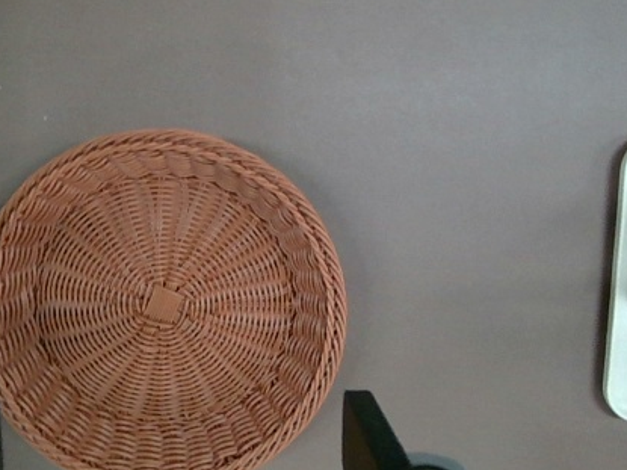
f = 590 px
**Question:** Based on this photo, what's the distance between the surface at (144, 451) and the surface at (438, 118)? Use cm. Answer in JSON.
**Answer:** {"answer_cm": 37.8}

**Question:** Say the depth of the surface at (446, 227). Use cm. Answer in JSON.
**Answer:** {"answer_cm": 53.2}

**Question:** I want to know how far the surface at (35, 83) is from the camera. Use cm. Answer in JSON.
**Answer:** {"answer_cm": 45.7}

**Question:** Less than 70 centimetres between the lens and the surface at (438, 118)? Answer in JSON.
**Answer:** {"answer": true}

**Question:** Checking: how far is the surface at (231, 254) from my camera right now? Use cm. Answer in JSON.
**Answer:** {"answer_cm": 49.1}

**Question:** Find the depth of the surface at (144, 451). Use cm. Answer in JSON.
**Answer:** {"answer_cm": 49.1}

